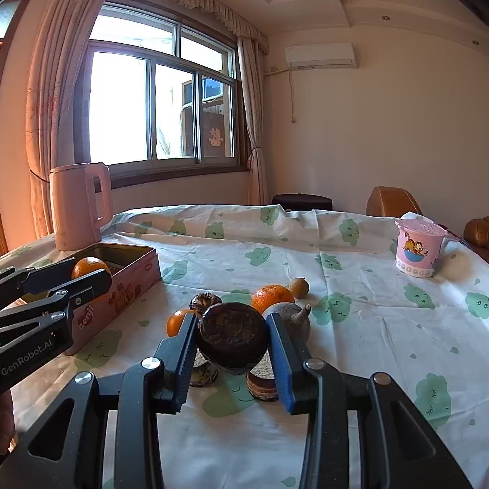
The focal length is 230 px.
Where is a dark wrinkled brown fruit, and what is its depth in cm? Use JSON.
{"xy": [231, 333], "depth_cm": 10.2}
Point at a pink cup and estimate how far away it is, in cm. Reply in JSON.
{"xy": [421, 238], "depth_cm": 28.0}
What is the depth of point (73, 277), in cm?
15.5
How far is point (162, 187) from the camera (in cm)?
155.8
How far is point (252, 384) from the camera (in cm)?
14.9
